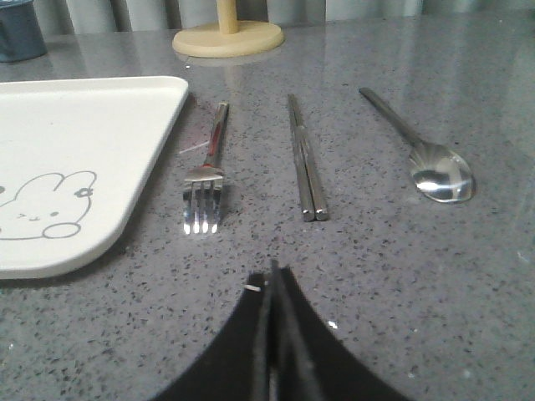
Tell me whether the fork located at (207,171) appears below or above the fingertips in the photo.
Above
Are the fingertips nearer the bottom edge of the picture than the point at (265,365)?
No
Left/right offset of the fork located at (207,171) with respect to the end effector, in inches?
Left by 1.5 in
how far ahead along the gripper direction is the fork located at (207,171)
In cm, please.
Roughly 13.9 cm
